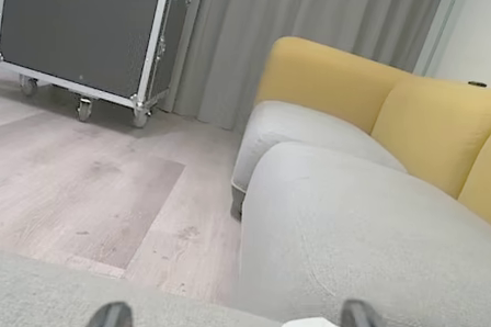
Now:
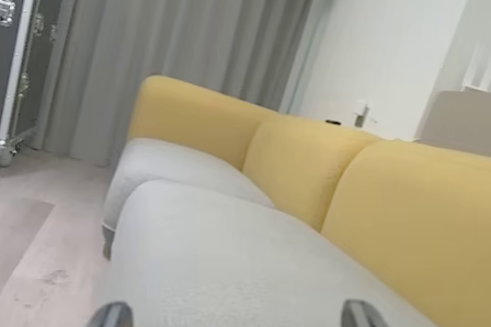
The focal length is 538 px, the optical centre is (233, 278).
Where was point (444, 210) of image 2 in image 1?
out of view
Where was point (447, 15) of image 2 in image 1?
out of view
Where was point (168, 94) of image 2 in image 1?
[298, 56]
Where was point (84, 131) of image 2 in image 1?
[213, 93]
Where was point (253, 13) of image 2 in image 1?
out of view
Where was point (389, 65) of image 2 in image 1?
out of view
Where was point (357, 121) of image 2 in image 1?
out of view
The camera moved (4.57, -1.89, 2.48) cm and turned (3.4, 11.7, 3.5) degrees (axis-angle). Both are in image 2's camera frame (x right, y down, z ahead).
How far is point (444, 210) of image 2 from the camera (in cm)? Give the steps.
Same point in image 1: out of view, so can't triangulate
Depth by eye ≈ 114.8 cm
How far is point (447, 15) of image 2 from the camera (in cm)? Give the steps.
Same point in image 1: out of view, so can't triangulate
Depth by eye ≈ 188.3 cm
